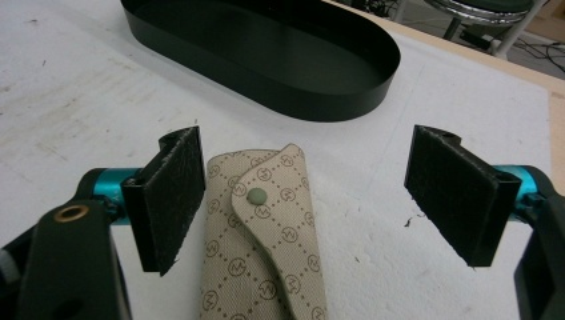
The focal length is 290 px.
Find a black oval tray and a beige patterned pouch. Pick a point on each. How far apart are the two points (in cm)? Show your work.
Black oval tray: at (299, 54), depth ≈ 30.4 cm
Beige patterned pouch: at (261, 274), depth ≈ 13.4 cm
Difference across the image ≈ 16.6 cm
Depth difference = 30.4 - 13.4 = 17.0 cm
Total distance = √(difference across the image² + depth difference²) = √(16.6² + 17.0²) = 23.8 cm
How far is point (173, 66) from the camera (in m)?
0.271
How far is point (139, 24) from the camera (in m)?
0.268
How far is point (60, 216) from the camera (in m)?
0.064
